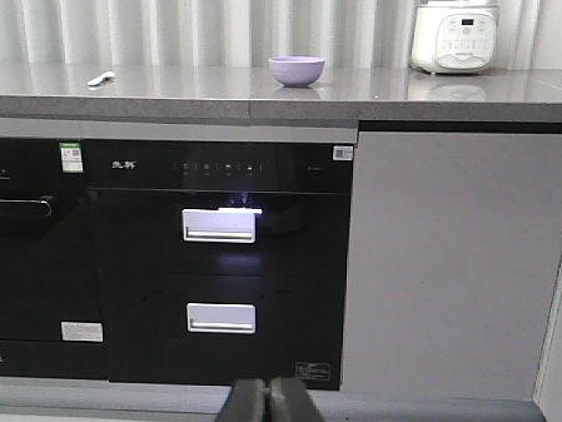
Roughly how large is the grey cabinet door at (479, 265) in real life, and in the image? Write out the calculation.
Actual size ≈ 45.9 cm
Opposite edges: (348, 258), (557, 270)
Size in the image = √((557 - 348)² + (270 - 258)²) = 209 px
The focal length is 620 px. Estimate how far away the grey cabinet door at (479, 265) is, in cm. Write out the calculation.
Distance = focal length · actual size / size in the image = 620 · 45.9 / 209 = 136.2 cm
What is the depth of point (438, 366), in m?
1.490
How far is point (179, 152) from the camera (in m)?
1.326
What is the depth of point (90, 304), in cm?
149.7
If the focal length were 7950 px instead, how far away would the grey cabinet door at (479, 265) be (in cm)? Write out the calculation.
Distance = focal length · actual size / size in the image = 7950 · 45.9 / 209 = 1746.0 cm
